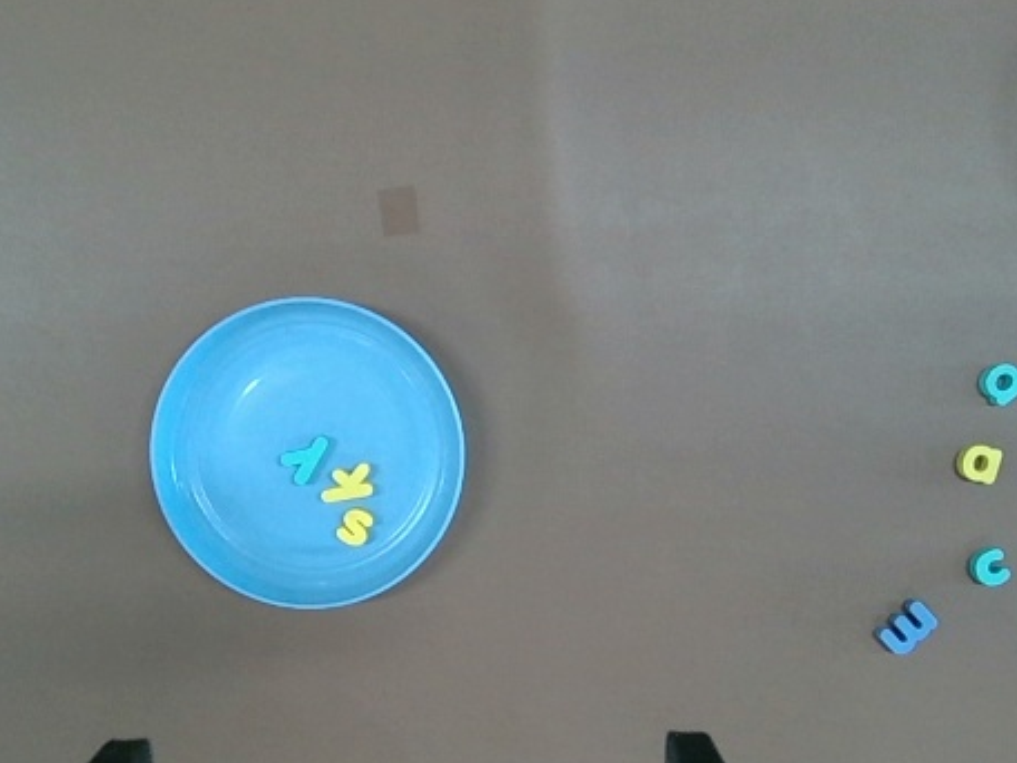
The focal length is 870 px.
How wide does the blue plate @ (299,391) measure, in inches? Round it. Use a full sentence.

The blue plate @ (299,391) is roughly 8 in across.

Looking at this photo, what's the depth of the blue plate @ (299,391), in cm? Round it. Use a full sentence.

The camera is separated from the blue plate @ (299,391) by 56 cm.

